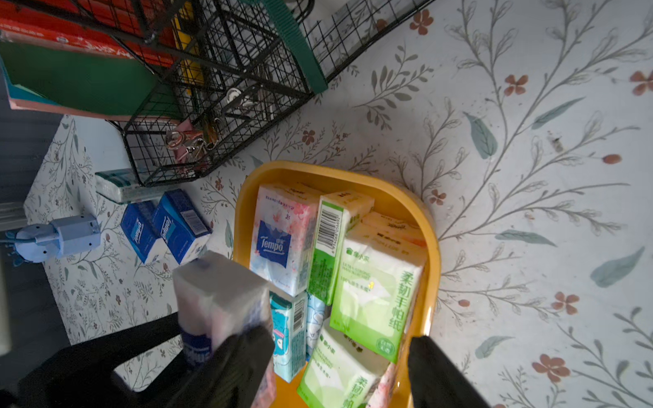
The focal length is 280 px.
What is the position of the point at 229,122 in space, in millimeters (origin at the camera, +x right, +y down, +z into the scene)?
(-112, -88, 320)

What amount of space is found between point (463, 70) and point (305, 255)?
17.8cm

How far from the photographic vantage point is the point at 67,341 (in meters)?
0.694

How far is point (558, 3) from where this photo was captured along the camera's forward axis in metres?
0.170

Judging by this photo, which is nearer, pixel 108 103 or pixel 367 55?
pixel 367 55

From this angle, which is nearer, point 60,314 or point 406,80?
point 406,80

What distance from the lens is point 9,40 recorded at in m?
0.239

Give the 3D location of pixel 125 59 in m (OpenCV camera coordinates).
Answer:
(-0.221, -0.149, 0.304)

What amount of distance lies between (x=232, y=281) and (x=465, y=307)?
18.5 cm

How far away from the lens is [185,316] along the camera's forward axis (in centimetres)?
14.2

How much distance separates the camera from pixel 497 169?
0.201m

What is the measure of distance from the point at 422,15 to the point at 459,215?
14.8 cm

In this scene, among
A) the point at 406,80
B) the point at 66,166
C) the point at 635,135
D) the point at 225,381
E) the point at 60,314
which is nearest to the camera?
the point at 225,381

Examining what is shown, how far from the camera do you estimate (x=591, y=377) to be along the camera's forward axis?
19.3 cm

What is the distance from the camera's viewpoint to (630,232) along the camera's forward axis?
171 mm

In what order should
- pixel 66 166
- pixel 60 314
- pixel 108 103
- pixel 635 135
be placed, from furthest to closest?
pixel 60 314, pixel 66 166, pixel 108 103, pixel 635 135

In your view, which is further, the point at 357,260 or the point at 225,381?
the point at 357,260

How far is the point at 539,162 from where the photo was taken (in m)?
0.188

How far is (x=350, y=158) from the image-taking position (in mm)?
257

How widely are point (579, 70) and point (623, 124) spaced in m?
0.040

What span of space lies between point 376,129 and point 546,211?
0.448 ft

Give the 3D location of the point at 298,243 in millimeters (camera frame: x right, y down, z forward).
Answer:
(-22, 28, 220)

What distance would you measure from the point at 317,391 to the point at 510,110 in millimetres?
247
